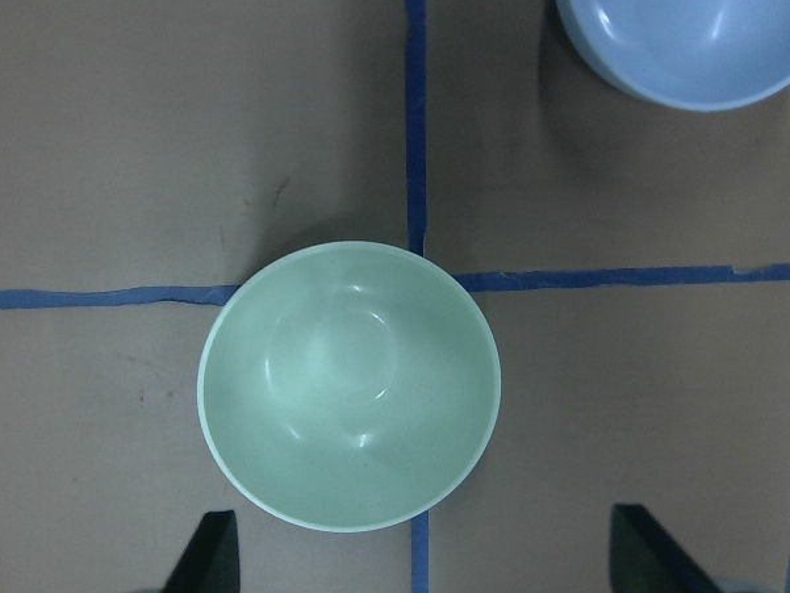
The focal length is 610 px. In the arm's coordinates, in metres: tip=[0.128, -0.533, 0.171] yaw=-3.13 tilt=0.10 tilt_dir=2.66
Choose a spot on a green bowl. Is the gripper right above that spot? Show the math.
Green bowl: pixel (350, 375)
Going straight down, the gripper lands at: (371, 362)
Offset right in the image ≈ -0.011 m
Offset up in the image ≈ -0.007 m
Image right, in the arm's axes = (cos(yaw), sin(yaw)) = (cos(-3.13), sin(-3.13)) = (-1.000, -0.012)
Image up, in the arm's axes = (-sin(yaw), cos(yaw)) = (0.012, -1.000)
Move = offset right × image right + offset up × image up = -0.011 × (-1.000, -0.012) + (-0.007) × (0.012, -1.000) = (0.011, 0.007) m
Target = tip + move = (0.128, -0.533) + (0.011, 0.007) = (0.139, -0.526) m
Length of the move = √(0.011² + 0.007²) = 0.013 m
Lined up (within 0.02 m)? 0.013 < 0.02, so yes
